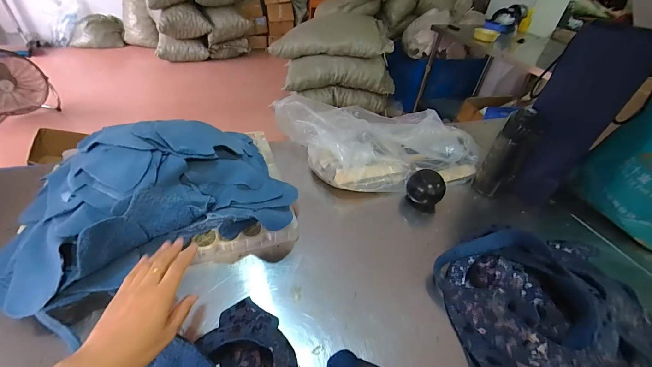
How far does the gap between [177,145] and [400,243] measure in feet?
1.576

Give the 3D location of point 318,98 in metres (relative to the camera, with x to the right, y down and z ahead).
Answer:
(-0.071, -0.789, 2.683)

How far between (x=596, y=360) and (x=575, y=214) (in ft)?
1.360

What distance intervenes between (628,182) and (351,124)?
615 millimetres

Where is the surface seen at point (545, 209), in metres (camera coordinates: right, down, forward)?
(0.538, 0.064, 0.710)

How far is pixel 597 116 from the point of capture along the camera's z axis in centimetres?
59.3

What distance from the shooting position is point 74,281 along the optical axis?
1.292ft

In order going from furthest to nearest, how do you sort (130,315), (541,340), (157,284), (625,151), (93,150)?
(625,151), (93,150), (541,340), (157,284), (130,315)

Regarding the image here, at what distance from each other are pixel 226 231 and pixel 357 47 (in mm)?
2316

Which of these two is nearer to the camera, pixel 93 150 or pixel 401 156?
pixel 93 150

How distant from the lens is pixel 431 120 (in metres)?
0.822

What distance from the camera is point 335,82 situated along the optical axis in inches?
102.34

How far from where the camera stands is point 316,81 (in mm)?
2548

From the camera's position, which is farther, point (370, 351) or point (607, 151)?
point (607, 151)

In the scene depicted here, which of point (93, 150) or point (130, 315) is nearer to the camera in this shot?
point (130, 315)

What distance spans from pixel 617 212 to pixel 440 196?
1.307 feet

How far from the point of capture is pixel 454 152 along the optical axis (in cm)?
73.3

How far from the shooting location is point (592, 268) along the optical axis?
20.41 inches

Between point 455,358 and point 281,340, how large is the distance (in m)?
0.253

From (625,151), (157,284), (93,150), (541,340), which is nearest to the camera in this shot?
(157,284)

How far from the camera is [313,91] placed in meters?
2.657

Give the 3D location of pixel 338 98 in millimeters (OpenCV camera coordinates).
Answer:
(117, -783, 2675)

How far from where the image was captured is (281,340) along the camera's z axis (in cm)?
37.3
